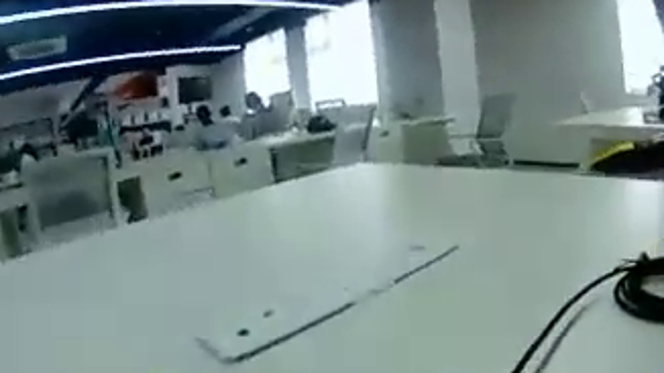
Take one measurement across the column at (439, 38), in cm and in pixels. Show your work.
True span ~ 104.0 cm
Edge pixels: (379, 45), (473, 35)
Span in the image = sqrt((473 - 379)**2 + (45 - 35)**2) = 95 px
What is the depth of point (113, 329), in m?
0.339
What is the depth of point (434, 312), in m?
0.350
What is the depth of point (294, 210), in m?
0.742
